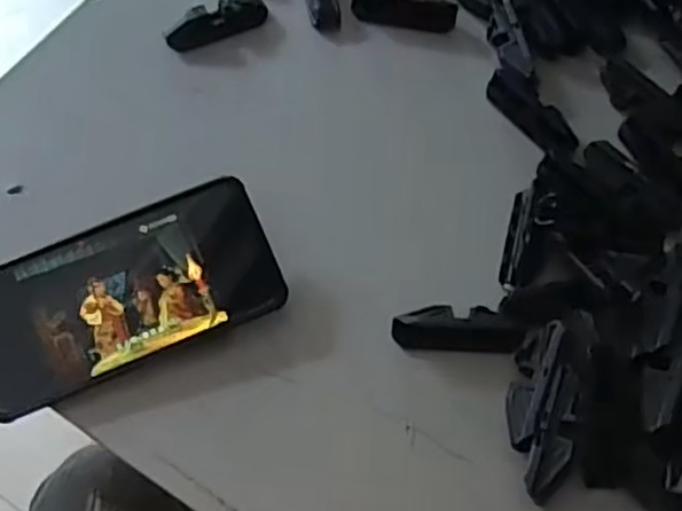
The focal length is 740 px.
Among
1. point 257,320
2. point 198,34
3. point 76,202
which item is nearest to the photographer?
point 257,320

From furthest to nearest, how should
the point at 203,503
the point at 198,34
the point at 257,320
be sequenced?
the point at 198,34 > the point at 257,320 > the point at 203,503

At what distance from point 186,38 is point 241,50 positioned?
0.127 ft

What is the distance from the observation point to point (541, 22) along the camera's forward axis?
1.665 ft

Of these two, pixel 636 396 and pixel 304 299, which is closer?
pixel 636 396

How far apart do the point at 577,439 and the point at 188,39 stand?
35.9 cm

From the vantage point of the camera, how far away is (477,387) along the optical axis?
0.403m

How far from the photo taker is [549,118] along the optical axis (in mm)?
476

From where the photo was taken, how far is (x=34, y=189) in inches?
18.20

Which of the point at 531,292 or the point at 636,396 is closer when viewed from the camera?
the point at 636,396

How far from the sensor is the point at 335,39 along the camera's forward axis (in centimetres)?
52.3

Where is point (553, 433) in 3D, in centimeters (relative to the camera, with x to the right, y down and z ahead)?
(10.8, 9.1, 37.3)

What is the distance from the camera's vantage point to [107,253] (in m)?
0.402

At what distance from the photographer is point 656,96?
488mm

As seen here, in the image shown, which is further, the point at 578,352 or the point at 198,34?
the point at 198,34

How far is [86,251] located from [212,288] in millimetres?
72

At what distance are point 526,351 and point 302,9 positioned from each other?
29.8cm

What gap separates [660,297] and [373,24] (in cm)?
27.5

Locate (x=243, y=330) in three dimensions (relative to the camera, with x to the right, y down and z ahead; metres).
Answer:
(-0.054, 0.042, 0.408)

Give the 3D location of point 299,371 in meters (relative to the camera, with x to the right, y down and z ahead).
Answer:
(-0.023, 0.065, 0.408)

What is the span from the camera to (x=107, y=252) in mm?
403

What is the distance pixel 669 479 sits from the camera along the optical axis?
350 millimetres

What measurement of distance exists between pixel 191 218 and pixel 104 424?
0.121 m
